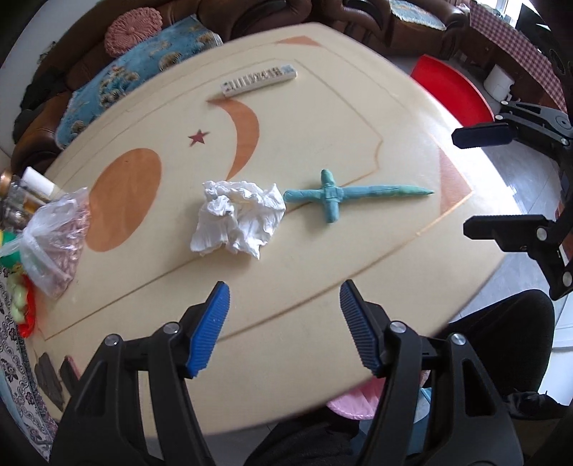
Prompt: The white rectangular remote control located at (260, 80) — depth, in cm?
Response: The depth is 32.7 cm.

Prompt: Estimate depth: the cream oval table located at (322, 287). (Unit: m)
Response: I'd estimate 0.230 m.

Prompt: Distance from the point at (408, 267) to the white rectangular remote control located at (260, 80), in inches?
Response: I'd say 14.9 in.

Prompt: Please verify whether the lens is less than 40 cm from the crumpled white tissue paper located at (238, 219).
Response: Yes.

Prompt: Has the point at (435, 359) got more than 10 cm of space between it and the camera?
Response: No.

